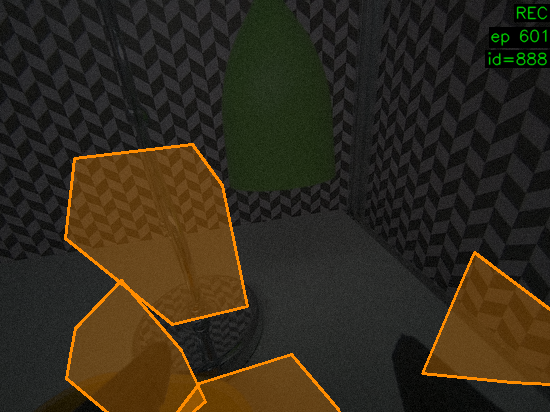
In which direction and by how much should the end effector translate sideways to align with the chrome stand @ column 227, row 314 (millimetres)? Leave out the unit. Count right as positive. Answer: -47
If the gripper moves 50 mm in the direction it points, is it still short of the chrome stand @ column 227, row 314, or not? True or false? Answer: True.
